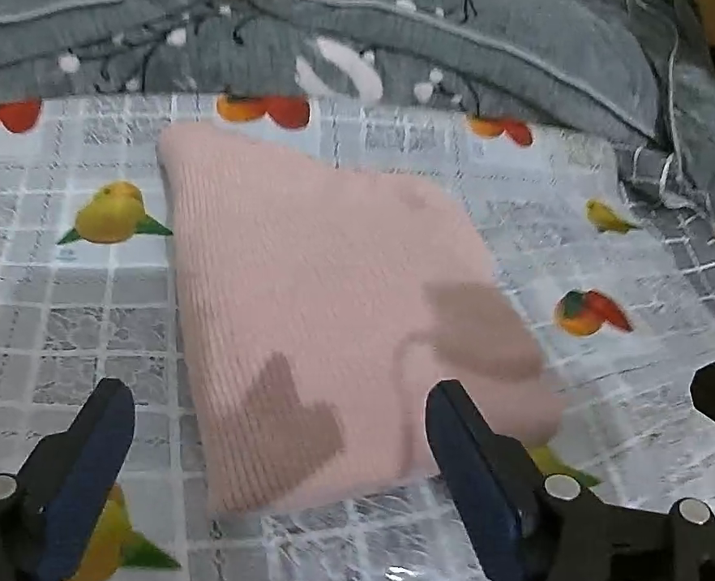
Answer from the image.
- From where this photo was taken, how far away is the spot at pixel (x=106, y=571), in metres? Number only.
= 0.184
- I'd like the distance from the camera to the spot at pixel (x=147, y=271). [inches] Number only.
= 12.5
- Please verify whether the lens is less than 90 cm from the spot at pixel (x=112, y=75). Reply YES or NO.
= YES.
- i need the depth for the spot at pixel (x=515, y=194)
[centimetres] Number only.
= 48.5
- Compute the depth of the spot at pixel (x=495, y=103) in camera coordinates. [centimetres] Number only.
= 51.8
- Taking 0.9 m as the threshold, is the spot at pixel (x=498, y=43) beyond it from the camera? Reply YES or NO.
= NO.
